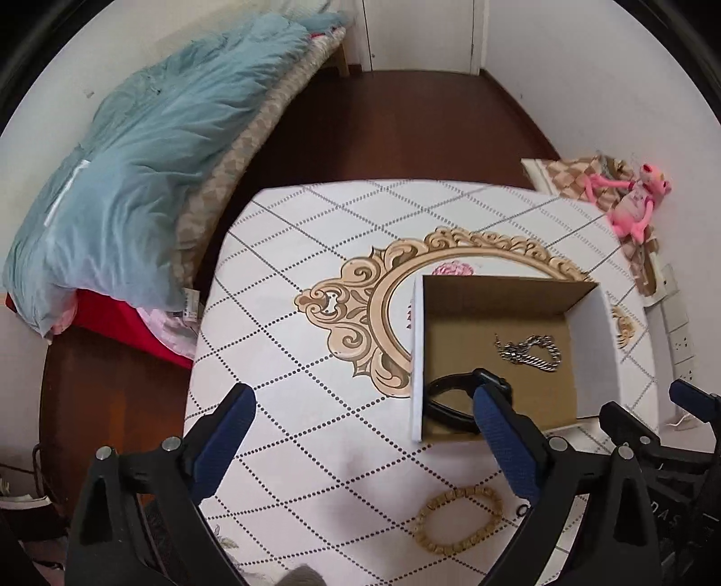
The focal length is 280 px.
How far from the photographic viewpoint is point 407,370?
9.49 inches

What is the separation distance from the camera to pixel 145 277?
271 mm

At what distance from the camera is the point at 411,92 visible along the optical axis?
1334 millimetres

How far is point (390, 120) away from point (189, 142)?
1165mm

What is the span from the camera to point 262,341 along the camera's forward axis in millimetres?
267

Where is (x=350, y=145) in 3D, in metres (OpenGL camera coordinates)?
(-0.054, 0.726, -1.100)

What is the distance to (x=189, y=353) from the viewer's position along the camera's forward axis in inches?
16.24

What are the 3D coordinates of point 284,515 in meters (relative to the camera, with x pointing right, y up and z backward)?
(-0.071, -0.192, -0.192)

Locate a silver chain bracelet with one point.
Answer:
[532, 349]

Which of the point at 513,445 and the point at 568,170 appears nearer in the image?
the point at 513,445

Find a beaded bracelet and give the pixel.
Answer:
(459, 519)

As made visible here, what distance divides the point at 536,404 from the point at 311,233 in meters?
0.307

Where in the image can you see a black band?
(450, 398)

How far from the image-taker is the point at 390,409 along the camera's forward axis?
8.98 inches

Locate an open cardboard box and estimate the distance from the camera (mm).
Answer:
(416, 343), 180 mm

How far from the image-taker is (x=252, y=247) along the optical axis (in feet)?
1.052

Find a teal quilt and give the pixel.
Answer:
(135, 162)

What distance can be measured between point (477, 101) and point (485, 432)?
6.173 ft

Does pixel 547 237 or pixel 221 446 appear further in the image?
pixel 547 237

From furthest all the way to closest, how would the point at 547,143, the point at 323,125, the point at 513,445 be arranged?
1. the point at 323,125
2. the point at 547,143
3. the point at 513,445

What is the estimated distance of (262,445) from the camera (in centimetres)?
22.3

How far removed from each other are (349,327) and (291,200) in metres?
0.202
